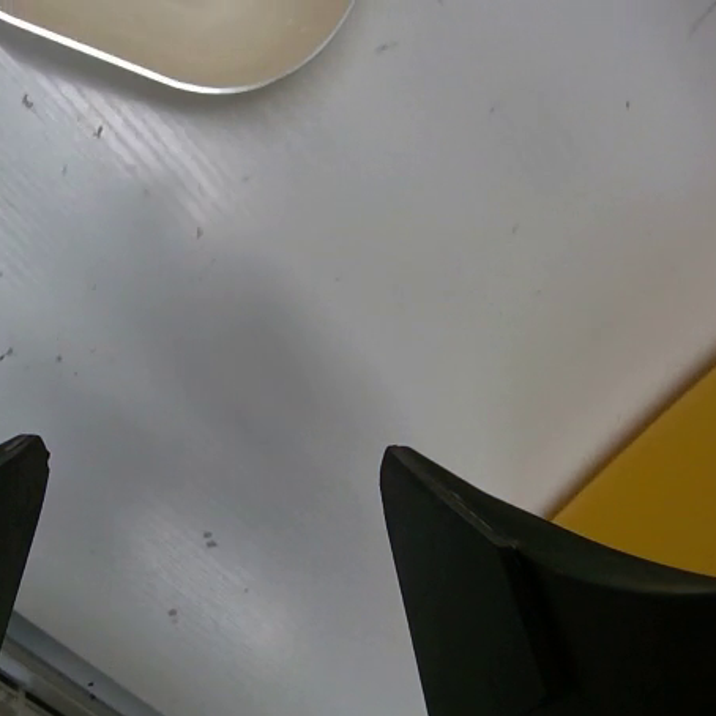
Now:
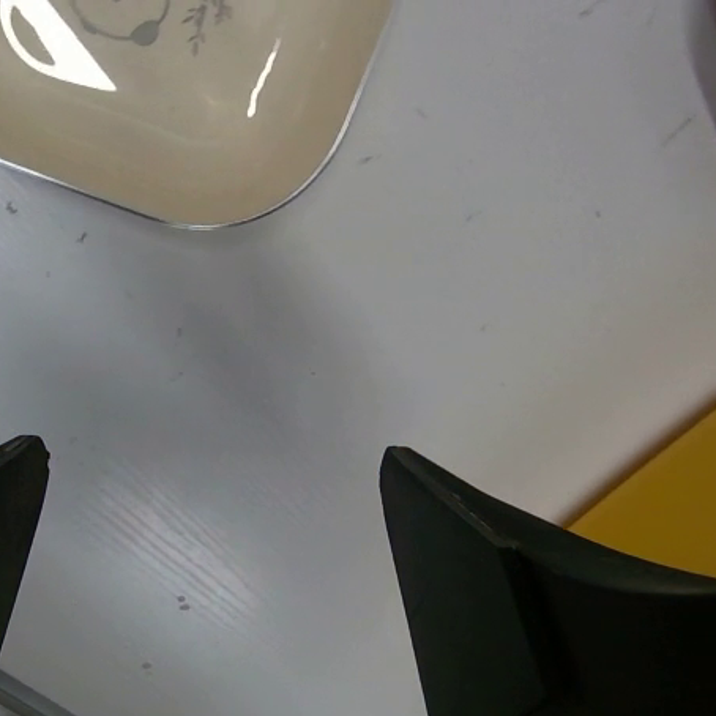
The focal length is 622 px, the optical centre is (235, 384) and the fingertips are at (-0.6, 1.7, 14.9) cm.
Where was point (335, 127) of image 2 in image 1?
out of view
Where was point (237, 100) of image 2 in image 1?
out of view
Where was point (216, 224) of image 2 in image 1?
[230, 89]
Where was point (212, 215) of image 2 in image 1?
[225, 82]
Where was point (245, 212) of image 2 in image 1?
[259, 78]
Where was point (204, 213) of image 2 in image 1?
[217, 82]
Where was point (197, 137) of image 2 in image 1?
[207, 10]
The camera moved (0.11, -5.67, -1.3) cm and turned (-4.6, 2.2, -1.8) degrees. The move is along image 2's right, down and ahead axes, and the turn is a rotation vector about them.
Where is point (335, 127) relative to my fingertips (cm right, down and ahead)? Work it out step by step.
In image 1: out of view, so can't triangulate
Depth by eye ~ 21.6 cm
Right of the camera = (x - centre x) * depth / focal length = (335 - 235) * 21.6 / 622 = 3.5 cm
Down from the camera = (y - centre y) * depth / focal length = (127 - 384) * 21.6 / 622 = -8.9 cm
From the fingertips = (right, down, depth) - fingertips = (3.5, -8.9, 21.6) - (-0.6, 1.7, 14.9) = (4.1, -10.6, 6.7) cm
If I closed now, would that point be between the fingertips? no
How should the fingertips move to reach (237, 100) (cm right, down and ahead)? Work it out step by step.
In image 1: out of view, so can't triangulate
Depth by eye ~ 21.8 cm
Right of the camera = (x - centre x) * depth / focal length = (237 - 235) * 21.8 / 622 = 0.1 cm
Down from the camera = (y - centre y) * depth / focal length = (100 - 384) * 21.8 / 622 = -10.0 cm
From the fingertips = (right, down, depth) - fingertips = (0.1, -10.0, 21.8) - (-0.6, 1.7, 14.9) = (0.7, -11.7, 6.9) cm
If I closed now, would that point be between the fingertips? no
